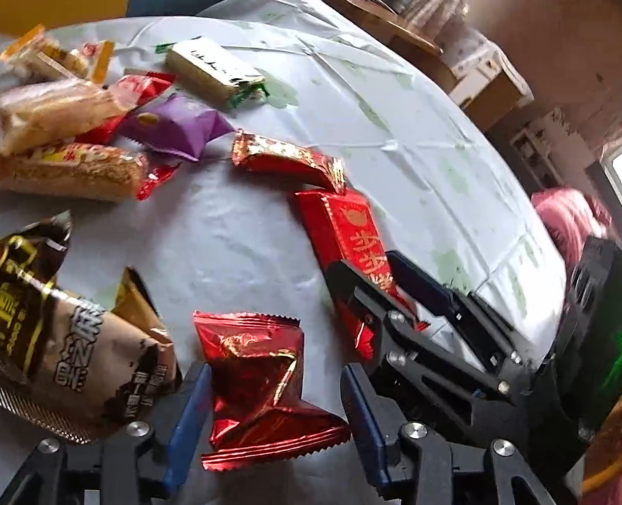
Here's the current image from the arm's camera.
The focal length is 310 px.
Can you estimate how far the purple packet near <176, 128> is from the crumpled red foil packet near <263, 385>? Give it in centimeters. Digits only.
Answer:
13.8
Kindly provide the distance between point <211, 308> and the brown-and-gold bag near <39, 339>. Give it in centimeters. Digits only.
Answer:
8.1
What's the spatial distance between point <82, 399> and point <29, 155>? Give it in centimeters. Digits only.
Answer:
11.9
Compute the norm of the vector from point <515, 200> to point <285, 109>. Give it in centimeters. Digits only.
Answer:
44.8
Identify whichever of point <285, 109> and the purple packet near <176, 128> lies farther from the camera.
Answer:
point <285, 109>
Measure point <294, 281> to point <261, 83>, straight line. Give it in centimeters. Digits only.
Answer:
17.5
